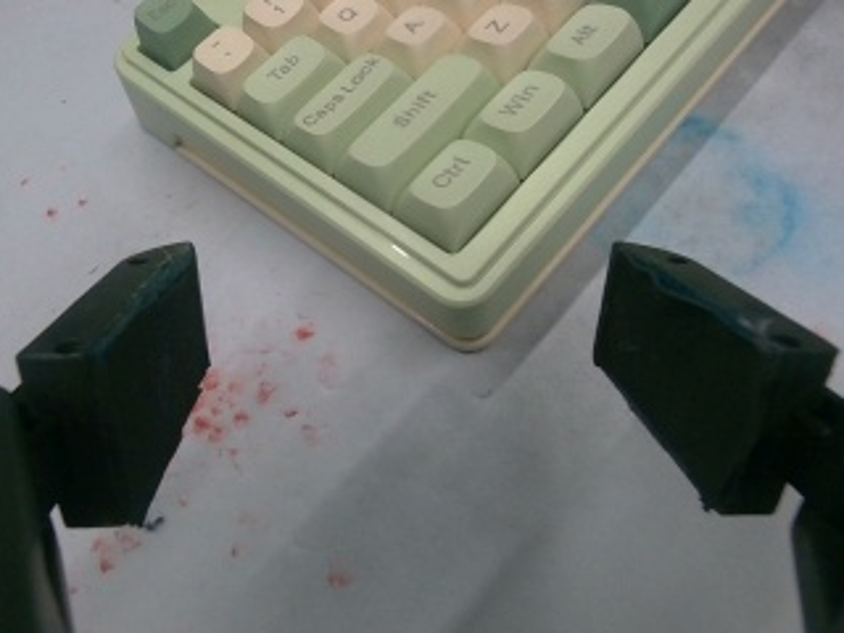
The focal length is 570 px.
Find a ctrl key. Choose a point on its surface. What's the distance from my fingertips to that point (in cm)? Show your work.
Where the fingertips would meet: pixel (397, 292), depth ≈ 10.8 cm
Ctrl key: pixel (460, 191), depth ≈ 11.7 cm
Forward = object depth - fingertip depth = 11.7 - 10.8 = 0.9 cm
Right of the fingertips ≈ 1.3 cm
Down from the fingertips ≈ -2.1 cm
Total distance = sqrt(forward^2 + right^2 + down^2) = sqrt(0.9^2 + 1.3^2 + (-2.1)^2) = 2.6 cm
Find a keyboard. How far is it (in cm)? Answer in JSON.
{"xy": [431, 130], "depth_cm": 12.6}
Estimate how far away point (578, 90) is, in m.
0.13
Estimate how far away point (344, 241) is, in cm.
13.5
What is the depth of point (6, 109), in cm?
22.9
